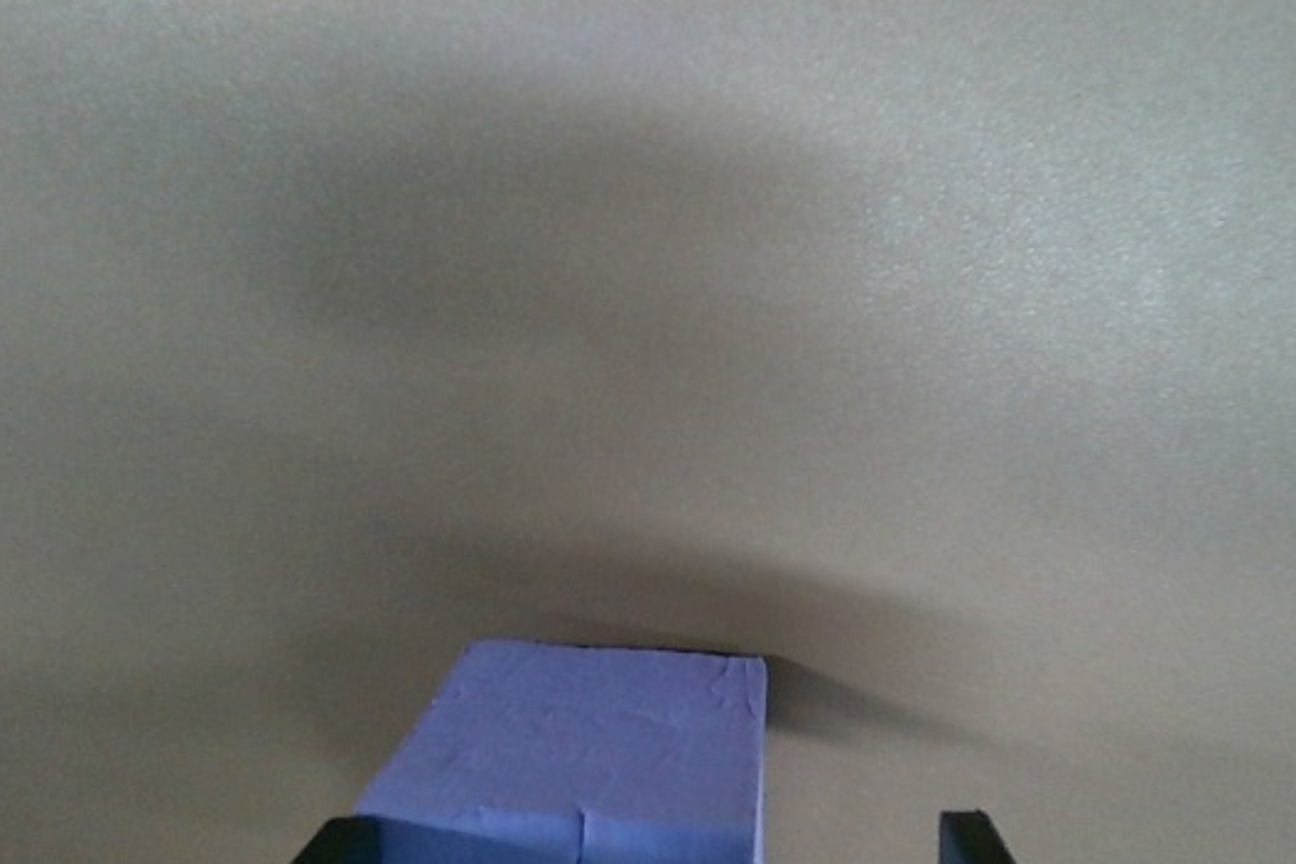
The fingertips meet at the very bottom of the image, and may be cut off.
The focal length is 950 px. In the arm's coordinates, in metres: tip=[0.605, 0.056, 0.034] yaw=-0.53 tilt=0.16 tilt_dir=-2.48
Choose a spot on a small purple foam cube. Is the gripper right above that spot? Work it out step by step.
Small purple foam cube: pixel (575, 801)
Spot straight below the gripper: (662, 825)
Offset right in the picture ≈ -0.012 m
Offset up in the picture ≈ 0.015 m
Picture right, in the arm's axes = (cos(yaw), sin(yaw)) = (cos(-0.53), sin(-0.53)) = (0.863, -0.506)
Picture up, in the arm's axes = (-sin(yaw), cos(yaw)) = (0.506, 0.863)
Move = offset right × picture right + offset up × picture up = -0.012 × (0.863, -0.506) + 0.015 × (0.506, 0.863) = (-0.003, 0.019) m
Target = tip + move = (0.605, 0.056) + (-0.003, 0.019) = (0.602, 0.075) m
Length of the move = √((-0.003)² + 0.019²) = 0.019 m
Lined up (within 0.02 m)? 0.019 < 0.02, so yes
